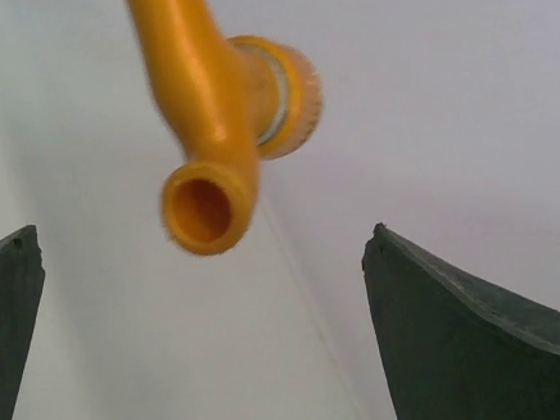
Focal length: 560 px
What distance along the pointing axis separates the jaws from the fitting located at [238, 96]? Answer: About 1.6 cm
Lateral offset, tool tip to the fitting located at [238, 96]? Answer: Right by 0.8 cm
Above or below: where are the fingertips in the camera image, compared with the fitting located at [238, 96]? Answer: Below
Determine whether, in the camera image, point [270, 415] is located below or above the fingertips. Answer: Below
